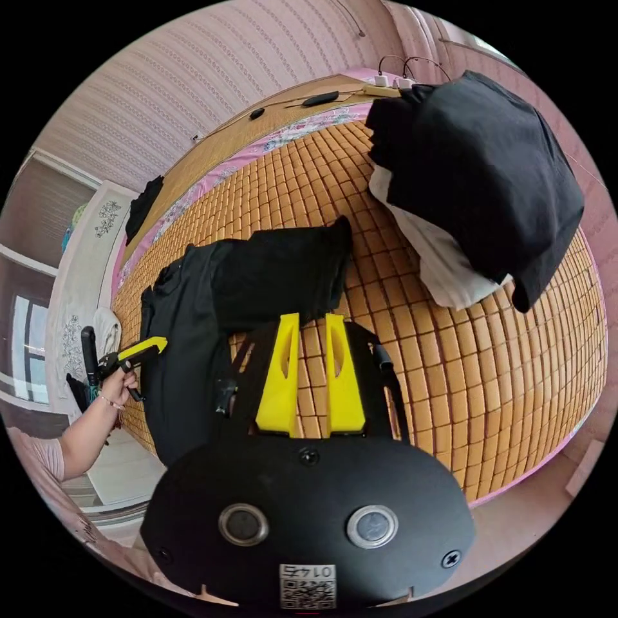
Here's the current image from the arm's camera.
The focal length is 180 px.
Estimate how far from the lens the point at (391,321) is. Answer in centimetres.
Somewhere near 21.6 centimetres.

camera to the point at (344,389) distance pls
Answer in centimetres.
Depth: 7.0 centimetres.

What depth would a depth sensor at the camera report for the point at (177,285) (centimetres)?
I'd say 40.1 centimetres.

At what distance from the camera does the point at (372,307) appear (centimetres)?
It's about 22.8 centimetres away.

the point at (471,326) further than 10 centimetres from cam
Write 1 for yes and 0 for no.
1

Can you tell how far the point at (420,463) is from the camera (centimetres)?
Close to 3.9 centimetres.

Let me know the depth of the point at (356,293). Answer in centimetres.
I'd estimate 23.9 centimetres.

